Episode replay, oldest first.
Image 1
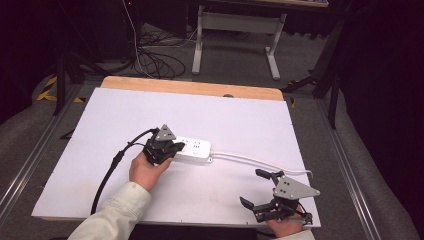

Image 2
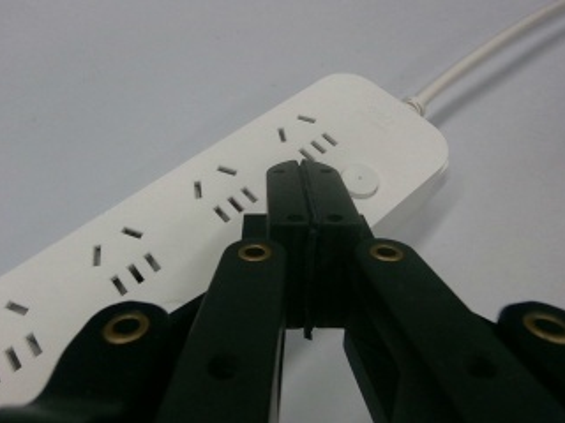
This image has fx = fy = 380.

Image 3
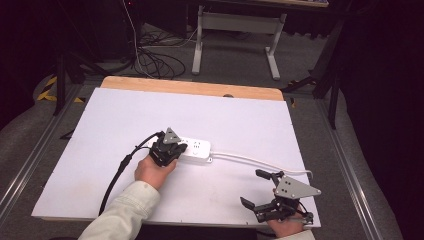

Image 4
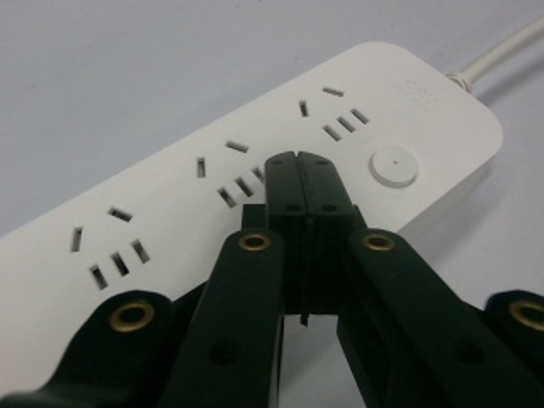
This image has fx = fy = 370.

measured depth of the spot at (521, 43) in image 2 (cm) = 24.0
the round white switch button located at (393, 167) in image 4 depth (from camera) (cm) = 11.5
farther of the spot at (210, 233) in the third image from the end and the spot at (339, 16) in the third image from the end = spot at (339, 16) in the third image from the end
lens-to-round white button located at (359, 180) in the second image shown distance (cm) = 14.6
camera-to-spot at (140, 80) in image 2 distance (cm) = 21.8
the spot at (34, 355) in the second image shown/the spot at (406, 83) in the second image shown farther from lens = spot at (406, 83) in the second image shown
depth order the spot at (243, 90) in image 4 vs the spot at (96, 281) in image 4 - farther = spot at (243, 90) in image 4
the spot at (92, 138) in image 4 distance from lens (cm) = 16.5
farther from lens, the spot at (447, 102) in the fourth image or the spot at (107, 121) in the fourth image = spot at (107, 121) in the fourth image
